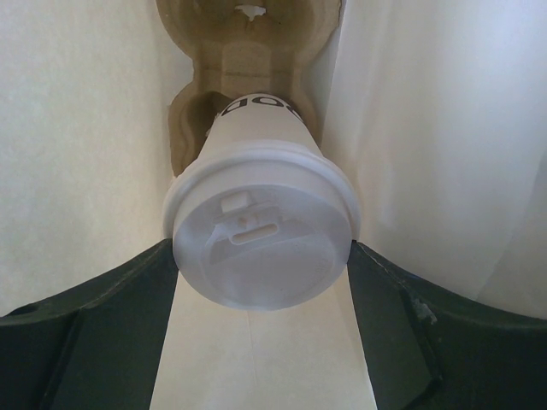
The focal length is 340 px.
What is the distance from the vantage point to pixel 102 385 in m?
0.079

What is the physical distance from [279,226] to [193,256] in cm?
3.7

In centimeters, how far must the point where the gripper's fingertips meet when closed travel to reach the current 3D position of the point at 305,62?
13.1

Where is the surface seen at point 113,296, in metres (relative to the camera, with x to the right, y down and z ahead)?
(-0.039, 0.023, 0.085)

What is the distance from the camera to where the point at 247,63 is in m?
0.208

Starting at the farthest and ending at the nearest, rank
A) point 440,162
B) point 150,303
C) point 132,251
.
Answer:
point 132,251 → point 440,162 → point 150,303

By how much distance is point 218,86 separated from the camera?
0.703ft

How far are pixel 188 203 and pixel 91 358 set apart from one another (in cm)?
6.6

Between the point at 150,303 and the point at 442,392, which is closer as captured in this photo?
the point at 442,392

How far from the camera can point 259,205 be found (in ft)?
0.412

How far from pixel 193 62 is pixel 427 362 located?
0.200 meters

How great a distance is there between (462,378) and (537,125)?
0.193m

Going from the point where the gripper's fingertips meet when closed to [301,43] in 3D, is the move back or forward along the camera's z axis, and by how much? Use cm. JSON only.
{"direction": "forward", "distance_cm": 5.8}

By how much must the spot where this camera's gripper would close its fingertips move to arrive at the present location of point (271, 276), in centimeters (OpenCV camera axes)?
(0.3, 1.2, -0.2)

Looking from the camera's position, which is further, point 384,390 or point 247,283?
point 247,283

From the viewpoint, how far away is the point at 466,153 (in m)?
0.220

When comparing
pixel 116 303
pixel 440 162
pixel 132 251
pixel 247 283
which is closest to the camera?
pixel 116 303

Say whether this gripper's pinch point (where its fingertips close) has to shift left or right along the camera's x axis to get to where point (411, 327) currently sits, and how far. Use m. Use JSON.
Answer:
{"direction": "right", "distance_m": 0.038}

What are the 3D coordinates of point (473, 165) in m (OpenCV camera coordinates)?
(0.137, -0.029, 0.221)

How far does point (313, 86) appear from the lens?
0.231 metres

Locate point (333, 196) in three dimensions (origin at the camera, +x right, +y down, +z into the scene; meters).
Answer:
(0.026, -0.005, 0.132)

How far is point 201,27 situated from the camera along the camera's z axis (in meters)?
0.199

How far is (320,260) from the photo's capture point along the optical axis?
0.467ft

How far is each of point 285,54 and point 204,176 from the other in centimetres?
12.1

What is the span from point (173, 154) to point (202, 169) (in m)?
0.119

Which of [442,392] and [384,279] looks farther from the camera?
[384,279]

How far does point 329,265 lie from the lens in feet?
0.472
